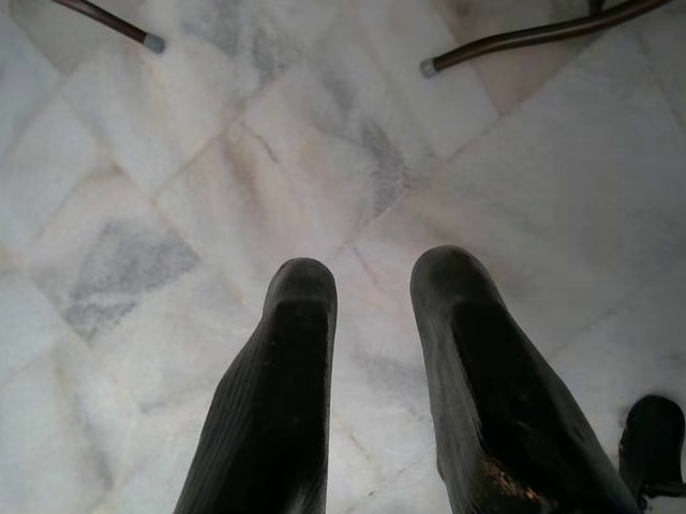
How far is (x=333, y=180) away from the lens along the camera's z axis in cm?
65.2

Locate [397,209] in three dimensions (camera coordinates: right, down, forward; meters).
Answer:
(0.073, -0.065, 0.638)

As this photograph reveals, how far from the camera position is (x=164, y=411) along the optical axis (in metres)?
0.666

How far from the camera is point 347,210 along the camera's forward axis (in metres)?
0.647

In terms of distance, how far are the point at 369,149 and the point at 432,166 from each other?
0.096 metres

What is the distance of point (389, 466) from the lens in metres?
0.608

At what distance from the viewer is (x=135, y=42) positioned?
27.91 inches

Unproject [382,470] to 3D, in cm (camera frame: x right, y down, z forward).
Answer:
(5.0, 30.6, 61.0)

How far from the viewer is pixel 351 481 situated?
2.019 feet

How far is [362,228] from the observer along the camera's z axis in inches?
25.29

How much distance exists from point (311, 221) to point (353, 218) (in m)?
0.063

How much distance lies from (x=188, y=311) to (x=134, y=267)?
0.378 ft

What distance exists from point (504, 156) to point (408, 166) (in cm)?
13.4

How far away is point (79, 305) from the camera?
2.293 ft

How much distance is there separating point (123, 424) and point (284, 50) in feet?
2.069

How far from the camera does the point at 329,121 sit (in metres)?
0.656

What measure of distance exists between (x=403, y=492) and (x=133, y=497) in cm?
41.3

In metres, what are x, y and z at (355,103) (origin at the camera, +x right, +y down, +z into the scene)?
(0.013, -0.225, 0.652)
